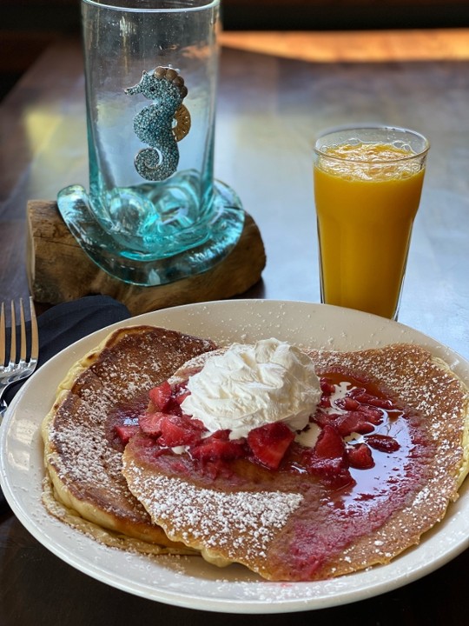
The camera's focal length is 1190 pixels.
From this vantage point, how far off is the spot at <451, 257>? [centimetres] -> 95.3 cm
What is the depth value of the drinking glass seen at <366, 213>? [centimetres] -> 81.2 cm
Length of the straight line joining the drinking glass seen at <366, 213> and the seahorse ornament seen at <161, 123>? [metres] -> 0.157 m
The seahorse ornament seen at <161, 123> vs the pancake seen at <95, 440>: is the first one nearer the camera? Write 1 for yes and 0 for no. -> 0
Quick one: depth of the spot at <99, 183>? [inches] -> 35.0 in
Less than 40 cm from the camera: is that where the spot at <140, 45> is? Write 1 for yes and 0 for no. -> 0
